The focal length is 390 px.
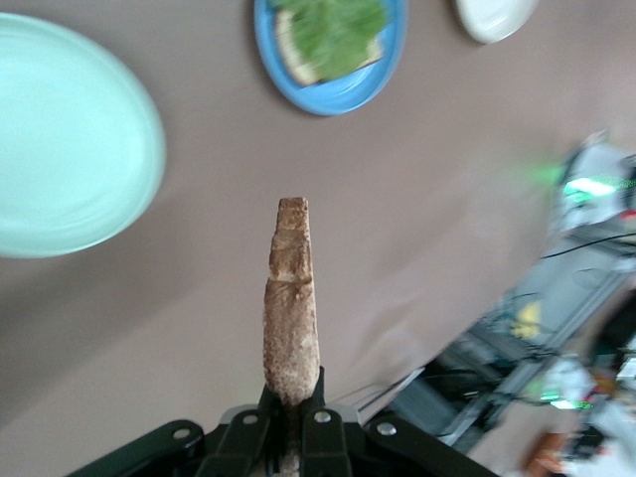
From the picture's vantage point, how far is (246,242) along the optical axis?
0.506 meters

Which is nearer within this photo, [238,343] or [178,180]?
[178,180]

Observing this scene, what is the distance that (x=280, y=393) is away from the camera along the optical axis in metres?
0.132

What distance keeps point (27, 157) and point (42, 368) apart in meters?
0.233

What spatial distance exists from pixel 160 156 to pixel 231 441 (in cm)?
34.8

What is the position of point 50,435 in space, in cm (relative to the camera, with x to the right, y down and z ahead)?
(-32.2, 22.9, 45.3)

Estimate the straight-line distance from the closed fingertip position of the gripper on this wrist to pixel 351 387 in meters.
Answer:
0.640

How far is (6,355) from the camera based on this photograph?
1.298 feet

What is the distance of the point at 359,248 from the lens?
627 millimetres

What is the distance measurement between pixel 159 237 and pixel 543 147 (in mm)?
792

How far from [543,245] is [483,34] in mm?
636

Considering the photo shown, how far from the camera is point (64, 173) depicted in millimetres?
358

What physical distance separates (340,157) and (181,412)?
0.430m

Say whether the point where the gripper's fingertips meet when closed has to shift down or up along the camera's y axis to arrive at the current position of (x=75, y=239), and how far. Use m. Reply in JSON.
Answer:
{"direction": "up", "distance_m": 0.065}

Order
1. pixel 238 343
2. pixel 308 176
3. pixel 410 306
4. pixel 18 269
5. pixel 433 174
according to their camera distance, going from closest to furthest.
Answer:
pixel 18 269 < pixel 308 176 < pixel 238 343 < pixel 433 174 < pixel 410 306

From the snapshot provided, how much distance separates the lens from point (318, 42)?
42.6 centimetres

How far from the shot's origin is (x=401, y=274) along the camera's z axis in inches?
28.11

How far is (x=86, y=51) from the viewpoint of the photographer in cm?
32.3

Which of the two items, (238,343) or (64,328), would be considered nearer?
(64,328)

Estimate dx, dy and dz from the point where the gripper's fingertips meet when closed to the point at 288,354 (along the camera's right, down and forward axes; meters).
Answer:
(-0.001, -0.024, -0.033)

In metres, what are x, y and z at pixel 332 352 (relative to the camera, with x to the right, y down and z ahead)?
(0.020, 0.195, 0.686)

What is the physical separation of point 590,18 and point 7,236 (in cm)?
99.5

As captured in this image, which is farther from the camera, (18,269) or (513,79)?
(513,79)

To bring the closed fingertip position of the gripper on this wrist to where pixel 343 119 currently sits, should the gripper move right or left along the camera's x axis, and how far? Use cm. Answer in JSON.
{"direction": "right", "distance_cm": 4.0}

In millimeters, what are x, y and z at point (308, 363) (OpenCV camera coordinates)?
(-4, 41, 132)

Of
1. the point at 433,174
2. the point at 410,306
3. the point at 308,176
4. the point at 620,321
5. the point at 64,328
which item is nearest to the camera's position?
the point at 64,328

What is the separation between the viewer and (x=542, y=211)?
93.1 centimetres
